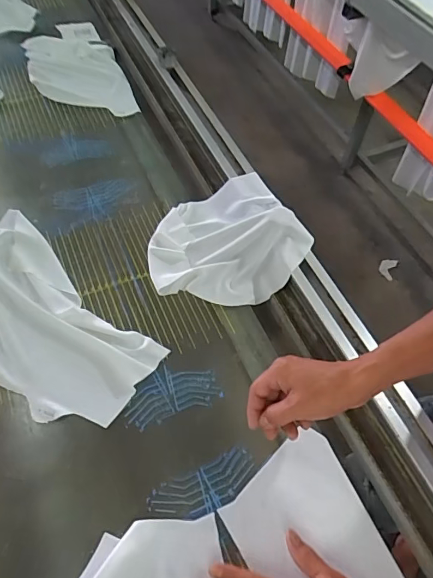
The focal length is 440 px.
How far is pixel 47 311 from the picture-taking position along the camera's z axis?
0.603 m

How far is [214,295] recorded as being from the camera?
644 millimetres

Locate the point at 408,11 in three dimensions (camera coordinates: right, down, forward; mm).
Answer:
(509, -737, 1165)

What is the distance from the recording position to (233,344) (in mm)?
608

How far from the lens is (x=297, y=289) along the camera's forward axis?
648 mm

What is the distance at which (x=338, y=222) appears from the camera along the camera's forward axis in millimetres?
1787

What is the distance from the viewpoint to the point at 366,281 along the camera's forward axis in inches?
64.25

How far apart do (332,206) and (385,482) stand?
57.72 inches

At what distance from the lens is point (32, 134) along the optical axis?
2.707 feet

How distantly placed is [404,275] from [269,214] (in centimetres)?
117.5

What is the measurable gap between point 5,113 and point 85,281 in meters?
0.460

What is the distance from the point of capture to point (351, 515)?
49.2 centimetres

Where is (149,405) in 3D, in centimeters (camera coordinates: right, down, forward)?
(-8.4, 14.5, 54.9)

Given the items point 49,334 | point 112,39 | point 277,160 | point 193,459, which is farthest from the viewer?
point 277,160

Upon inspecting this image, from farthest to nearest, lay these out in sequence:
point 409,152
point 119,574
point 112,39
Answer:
point 409,152
point 112,39
point 119,574

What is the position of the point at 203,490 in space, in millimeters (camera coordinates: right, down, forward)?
(-15, 229, 498)

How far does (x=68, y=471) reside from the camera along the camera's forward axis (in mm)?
499

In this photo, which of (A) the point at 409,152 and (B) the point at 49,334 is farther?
(A) the point at 409,152

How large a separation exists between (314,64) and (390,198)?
2.095 feet

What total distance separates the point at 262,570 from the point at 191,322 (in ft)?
1.007

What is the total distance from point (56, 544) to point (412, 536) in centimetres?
39.3

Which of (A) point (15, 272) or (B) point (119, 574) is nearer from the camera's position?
(B) point (119, 574)

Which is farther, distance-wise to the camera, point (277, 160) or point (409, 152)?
point (277, 160)
